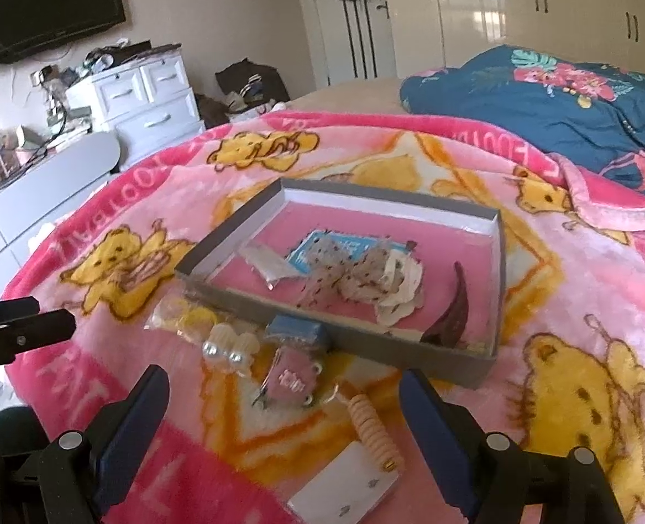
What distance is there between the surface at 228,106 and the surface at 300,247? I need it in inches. 70.1 in
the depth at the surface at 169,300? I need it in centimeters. 32.8 cm
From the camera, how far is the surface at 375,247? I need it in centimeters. 33.3 cm
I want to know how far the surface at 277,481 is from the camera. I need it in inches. 7.4 in
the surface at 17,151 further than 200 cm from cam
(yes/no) no
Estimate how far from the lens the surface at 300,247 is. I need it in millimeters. 397 mm
